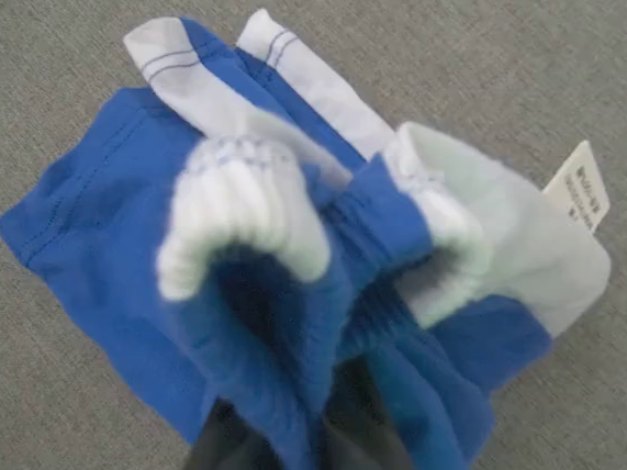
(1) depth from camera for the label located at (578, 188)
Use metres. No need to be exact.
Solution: 0.22m.
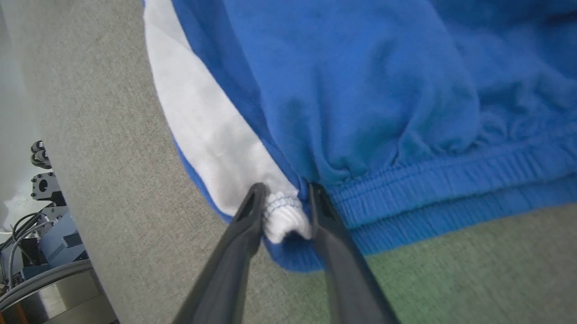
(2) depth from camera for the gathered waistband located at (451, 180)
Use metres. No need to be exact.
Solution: 0.08m.
